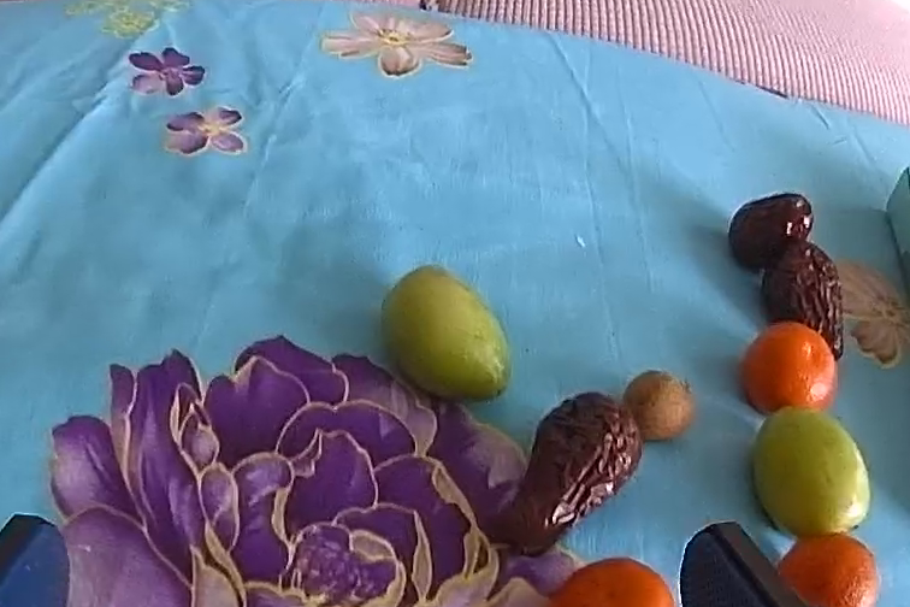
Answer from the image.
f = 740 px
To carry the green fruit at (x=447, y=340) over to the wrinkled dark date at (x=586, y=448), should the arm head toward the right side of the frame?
yes

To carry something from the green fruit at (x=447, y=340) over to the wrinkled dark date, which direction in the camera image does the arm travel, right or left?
right

